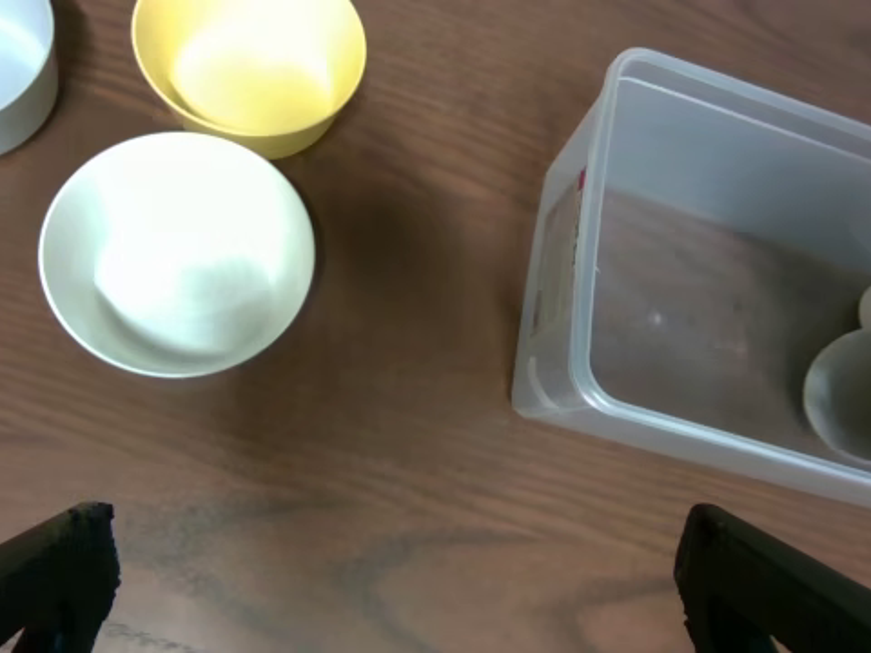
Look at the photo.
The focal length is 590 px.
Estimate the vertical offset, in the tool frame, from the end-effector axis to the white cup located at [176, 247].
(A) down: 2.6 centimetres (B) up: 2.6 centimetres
(A) down: 2.6 centimetres
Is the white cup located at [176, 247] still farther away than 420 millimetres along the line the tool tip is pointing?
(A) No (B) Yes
(A) No
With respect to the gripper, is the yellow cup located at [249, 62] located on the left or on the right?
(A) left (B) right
(A) left
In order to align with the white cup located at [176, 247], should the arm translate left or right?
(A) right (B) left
(B) left
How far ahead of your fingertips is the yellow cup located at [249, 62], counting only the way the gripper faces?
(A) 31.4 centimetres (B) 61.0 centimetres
(A) 31.4 centimetres
